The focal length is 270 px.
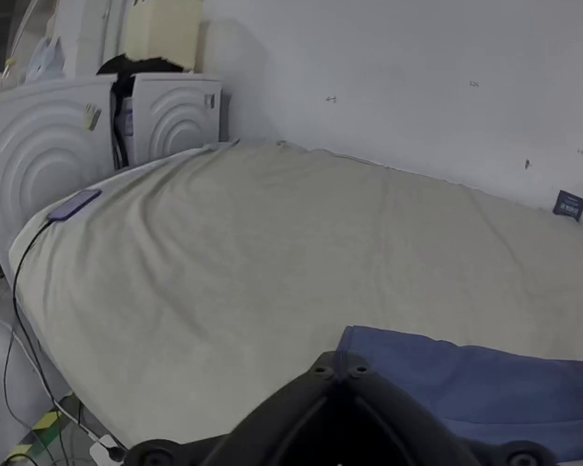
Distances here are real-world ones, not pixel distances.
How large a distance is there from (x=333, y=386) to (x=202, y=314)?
24.5cm

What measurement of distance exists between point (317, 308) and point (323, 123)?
3.719 feet

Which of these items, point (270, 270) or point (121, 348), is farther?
point (270, 270)

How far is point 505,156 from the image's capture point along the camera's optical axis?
887 mm

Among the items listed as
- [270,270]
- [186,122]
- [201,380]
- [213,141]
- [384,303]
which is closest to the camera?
[201,380]

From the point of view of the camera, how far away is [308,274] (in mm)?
365

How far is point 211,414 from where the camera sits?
19.2 cm

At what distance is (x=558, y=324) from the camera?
251 mm

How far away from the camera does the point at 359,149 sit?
1209 mm

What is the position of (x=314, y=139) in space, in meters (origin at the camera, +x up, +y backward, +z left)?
(0.475, -1.297, -0.105)

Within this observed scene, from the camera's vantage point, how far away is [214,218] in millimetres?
492

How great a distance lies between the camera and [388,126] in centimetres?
110.1

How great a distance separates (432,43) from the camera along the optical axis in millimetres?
853

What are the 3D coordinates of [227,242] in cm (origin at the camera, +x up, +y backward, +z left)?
(-1.5, -42.3, 10.4)

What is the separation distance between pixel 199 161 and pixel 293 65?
0.773 metres

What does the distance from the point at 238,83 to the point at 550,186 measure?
1724 mm

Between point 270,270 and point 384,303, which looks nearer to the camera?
point 384,303

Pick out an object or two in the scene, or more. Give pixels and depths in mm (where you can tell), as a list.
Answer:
- cable [18, 272]
- shirt [518, 390]: 160 mm
